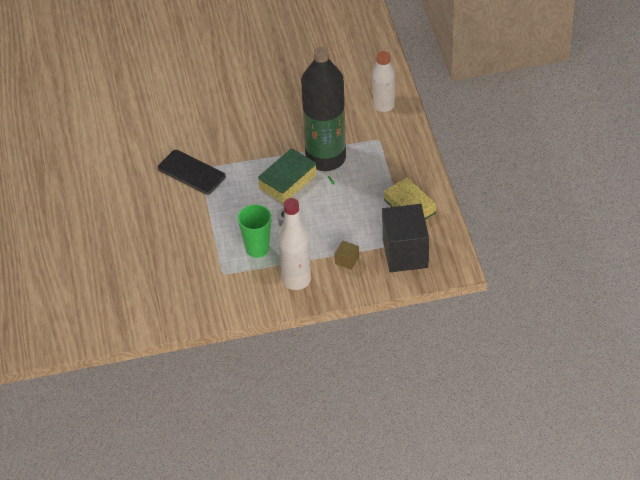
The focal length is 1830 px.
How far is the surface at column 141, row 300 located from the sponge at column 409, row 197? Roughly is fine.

It's about 60 centimeters.

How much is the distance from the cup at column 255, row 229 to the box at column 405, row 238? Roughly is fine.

Around 30 centimeters, point to point.

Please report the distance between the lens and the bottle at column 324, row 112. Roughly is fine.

Approximately 379 centimeters.

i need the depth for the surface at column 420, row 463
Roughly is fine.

It's 450 centimeters away.

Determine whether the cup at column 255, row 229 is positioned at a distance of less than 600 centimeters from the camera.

yes

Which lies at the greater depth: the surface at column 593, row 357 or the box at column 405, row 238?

the surface at column 593, row 357

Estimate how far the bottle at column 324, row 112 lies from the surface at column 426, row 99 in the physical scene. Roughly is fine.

Roughly 156 centimeters.

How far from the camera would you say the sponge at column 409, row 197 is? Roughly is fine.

Estimated at 383 centimeters.

